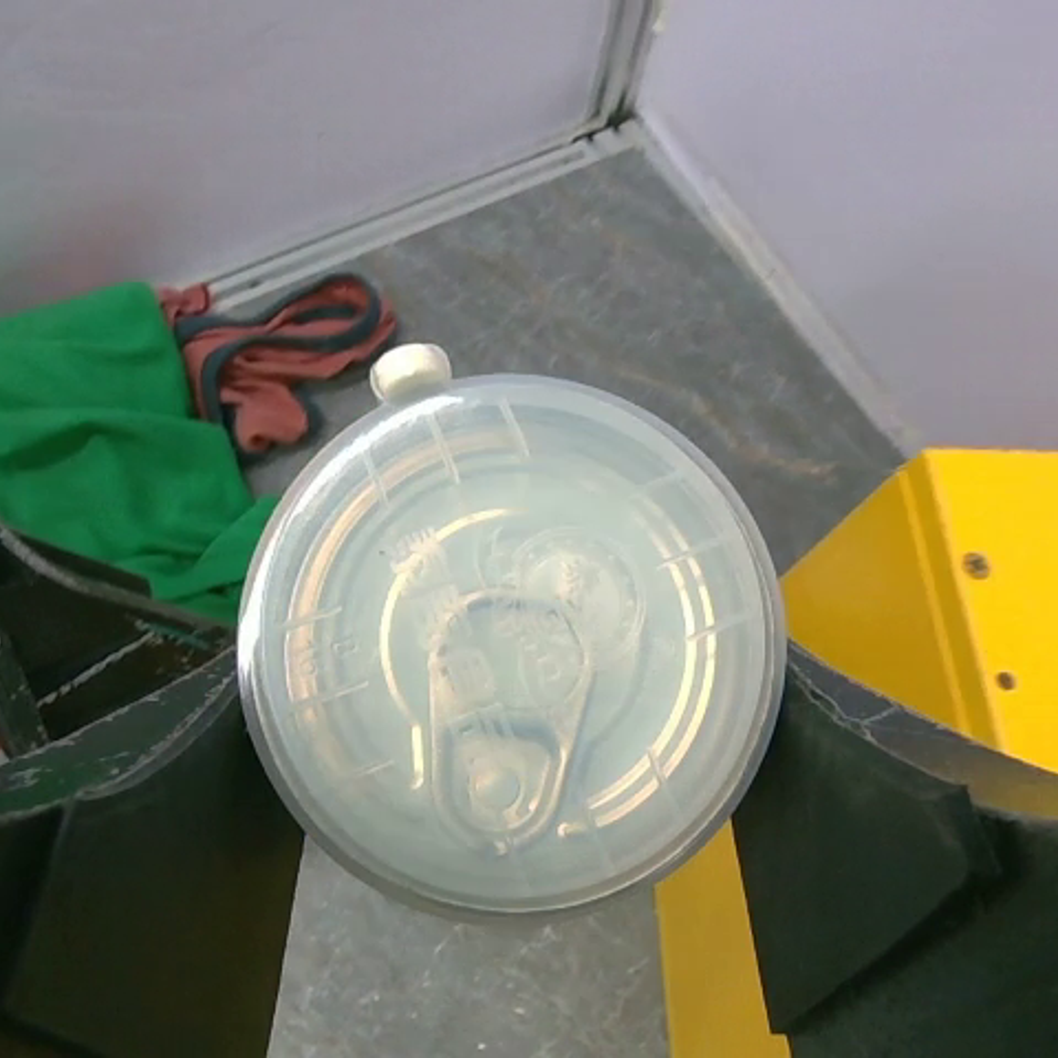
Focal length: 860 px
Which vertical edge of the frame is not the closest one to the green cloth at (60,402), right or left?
Right.
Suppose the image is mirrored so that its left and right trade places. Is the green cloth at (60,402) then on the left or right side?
Right.
